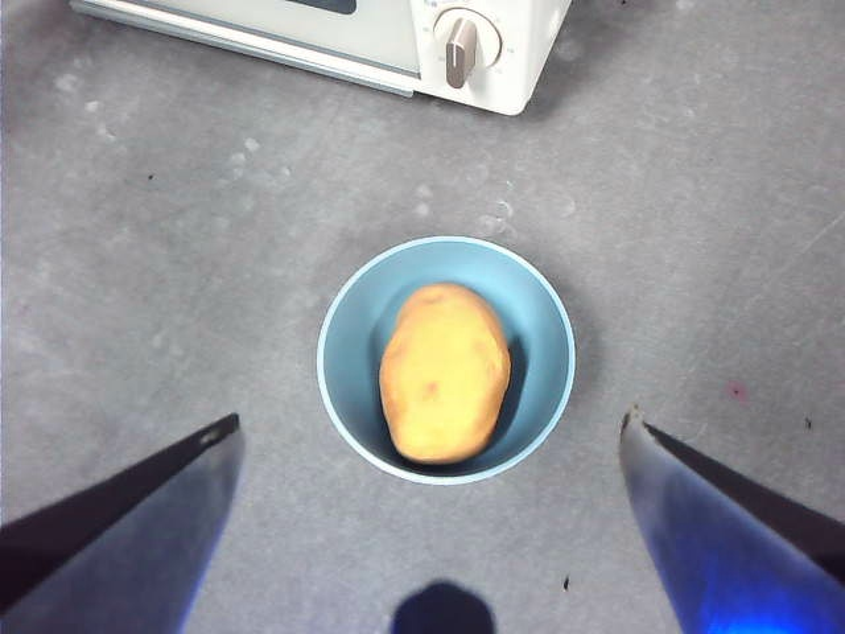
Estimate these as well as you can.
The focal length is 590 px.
Tell me how far the end effector's fingertips are from the blue bowl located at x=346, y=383.
Answer: 167 mm
What's the approach distance from the fingertips to the potato?
Answer: 130 mm
Left/right offset of the potato with respect to the end effector?
Answer: 6 mm to the right
